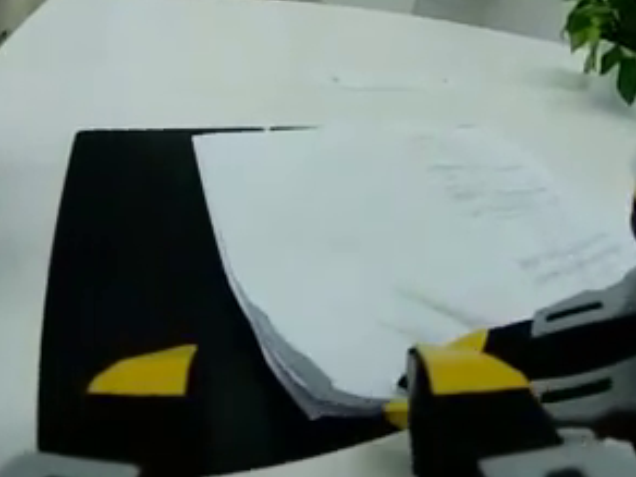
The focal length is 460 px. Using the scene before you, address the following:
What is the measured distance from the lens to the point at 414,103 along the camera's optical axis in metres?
0.576

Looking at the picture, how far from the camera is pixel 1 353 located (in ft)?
0.632

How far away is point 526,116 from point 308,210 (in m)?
0.457

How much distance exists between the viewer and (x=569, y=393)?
0.459ft

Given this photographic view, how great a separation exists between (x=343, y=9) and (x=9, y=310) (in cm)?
108.6

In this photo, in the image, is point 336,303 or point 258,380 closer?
point 258,380

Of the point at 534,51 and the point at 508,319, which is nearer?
the point at 508,319

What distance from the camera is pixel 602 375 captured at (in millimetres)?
135

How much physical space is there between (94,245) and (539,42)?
5.027ft

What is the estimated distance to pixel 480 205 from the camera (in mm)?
373

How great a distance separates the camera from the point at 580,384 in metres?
0.140

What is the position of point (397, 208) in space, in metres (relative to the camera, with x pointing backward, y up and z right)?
(-0.356, 0.023, 0.062)

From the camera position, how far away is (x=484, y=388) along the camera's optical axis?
0.284 ft

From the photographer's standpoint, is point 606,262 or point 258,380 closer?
point 258,380

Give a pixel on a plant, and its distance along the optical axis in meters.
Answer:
(634, 20), 0.696 meters

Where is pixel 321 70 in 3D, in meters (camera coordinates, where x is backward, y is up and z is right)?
(-0.615, 0.235, 0.005)

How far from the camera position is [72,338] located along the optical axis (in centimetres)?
21.5

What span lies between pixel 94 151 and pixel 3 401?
0.242 m
